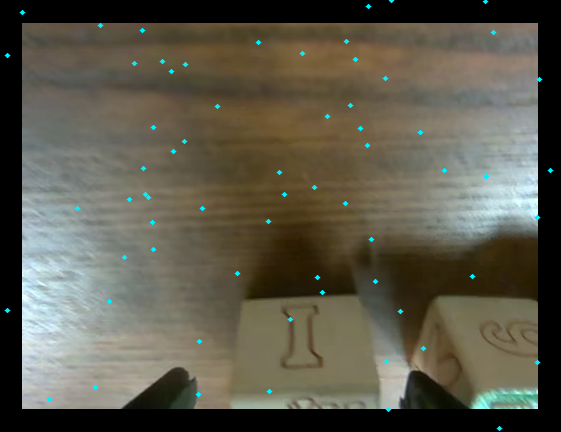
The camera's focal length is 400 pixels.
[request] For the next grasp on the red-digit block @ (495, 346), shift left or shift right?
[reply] right
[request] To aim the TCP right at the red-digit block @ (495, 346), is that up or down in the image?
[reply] up
